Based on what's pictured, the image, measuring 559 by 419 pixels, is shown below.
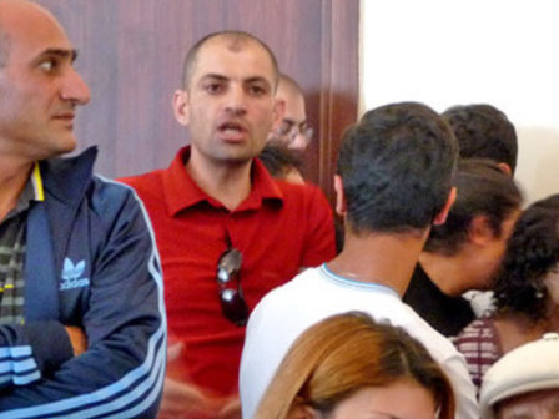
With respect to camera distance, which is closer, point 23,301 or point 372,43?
point 23,301

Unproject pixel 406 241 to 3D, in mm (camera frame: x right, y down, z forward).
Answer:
(228, 57, 4286)

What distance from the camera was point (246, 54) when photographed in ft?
18.9

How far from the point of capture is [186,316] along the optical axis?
16.9ft

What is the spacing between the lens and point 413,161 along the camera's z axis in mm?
4348

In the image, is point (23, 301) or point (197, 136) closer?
point (23, 301)

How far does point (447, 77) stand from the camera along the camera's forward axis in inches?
266

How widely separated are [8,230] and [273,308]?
0.50 metres

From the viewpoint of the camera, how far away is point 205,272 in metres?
5.21

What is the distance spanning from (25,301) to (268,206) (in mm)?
1575

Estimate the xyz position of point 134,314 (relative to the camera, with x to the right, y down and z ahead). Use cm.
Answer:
(-25, 18, 404)

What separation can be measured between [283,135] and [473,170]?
4.38 ft

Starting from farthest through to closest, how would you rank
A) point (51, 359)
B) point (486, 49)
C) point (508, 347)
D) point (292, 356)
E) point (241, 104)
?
point (486, 49) → point (241, 104) → point (508, 347) → point (51, 359) → point (292, 356)

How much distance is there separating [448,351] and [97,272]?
63 centimetres

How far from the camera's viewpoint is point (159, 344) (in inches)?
160

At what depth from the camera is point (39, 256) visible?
4.02m

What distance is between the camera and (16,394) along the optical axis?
3.81 m

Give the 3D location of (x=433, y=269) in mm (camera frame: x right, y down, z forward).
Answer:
(340, 134, 5254)

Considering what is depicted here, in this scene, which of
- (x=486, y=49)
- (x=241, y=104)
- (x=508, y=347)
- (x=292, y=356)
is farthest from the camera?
(x=486, y=49)

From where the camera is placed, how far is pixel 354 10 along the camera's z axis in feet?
22.9

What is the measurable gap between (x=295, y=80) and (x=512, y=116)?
2.59ft

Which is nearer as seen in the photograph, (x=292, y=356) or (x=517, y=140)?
(x=292, y=356)

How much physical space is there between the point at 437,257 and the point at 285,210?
43 cm
